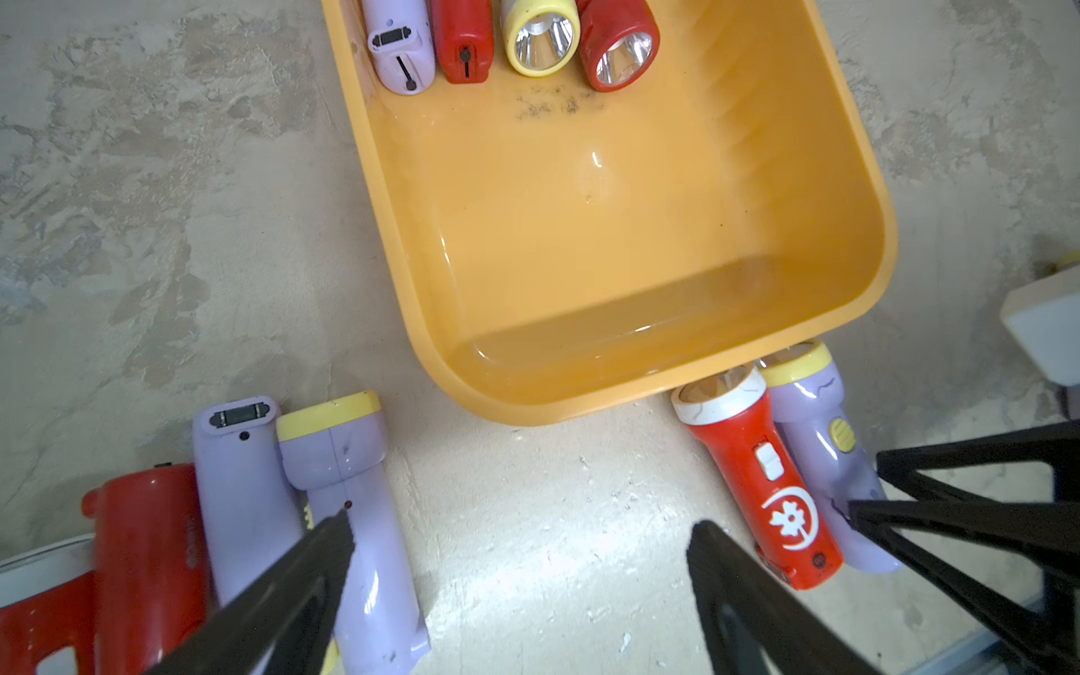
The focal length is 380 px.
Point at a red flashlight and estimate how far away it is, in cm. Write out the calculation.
Location: (620, 34)
Opposite edges: (579, 46), (659, 43)
Apparent span = √((659 − 579)² + (46 − 43)²) = 80 px
Physical span ≈ 4.8 cm
Distance = focal length × physical span ÷ apparent span = 380 × 4.8 ÷ 80 = 22.8 cm
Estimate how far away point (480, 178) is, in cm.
23.5
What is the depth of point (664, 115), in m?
0.261
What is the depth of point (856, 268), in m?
0.196
